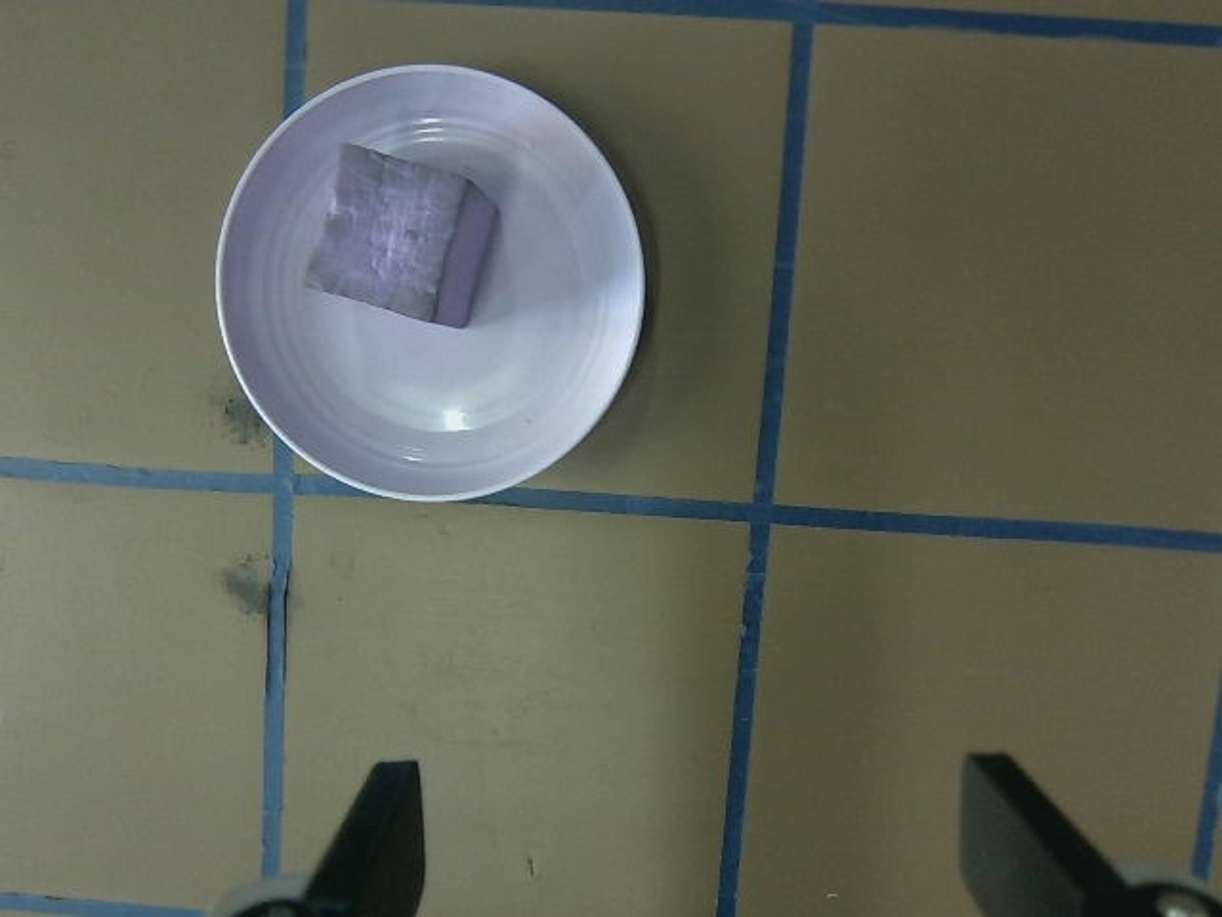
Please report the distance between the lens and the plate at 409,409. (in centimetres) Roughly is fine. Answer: About 44 cm
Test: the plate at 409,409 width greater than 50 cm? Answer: No
